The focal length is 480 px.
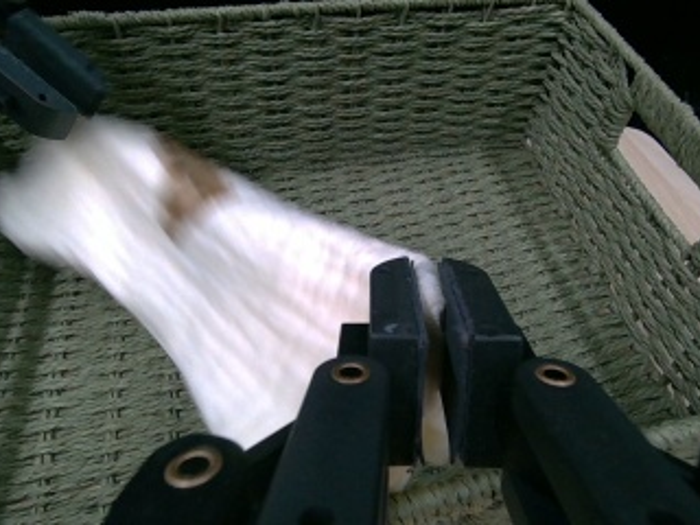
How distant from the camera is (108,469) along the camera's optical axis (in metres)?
0.23

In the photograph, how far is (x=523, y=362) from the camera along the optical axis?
2.80 inches

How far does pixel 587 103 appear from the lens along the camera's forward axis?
11.34 inches

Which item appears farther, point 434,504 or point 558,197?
point 558,197

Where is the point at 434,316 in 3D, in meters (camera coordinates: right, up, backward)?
(0.016, -0.010, -0.091)

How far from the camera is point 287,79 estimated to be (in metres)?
0.29

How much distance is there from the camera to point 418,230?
12.49 inches

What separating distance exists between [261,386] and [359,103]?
226 millimetres

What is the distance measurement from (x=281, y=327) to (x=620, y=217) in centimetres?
22.4

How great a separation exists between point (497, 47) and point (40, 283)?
1.047 feet

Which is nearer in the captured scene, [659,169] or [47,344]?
[47,344]

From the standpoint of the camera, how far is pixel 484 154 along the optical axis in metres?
0.37

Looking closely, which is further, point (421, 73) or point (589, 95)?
point (421, 73)

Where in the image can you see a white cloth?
(243, 296)

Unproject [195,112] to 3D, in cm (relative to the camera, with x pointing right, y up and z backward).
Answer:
(-9.4, 9.2, -29.7)

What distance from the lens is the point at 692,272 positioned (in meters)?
0.22

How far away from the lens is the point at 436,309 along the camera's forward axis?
9.2 centimetres

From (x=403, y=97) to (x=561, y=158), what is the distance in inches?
4.62
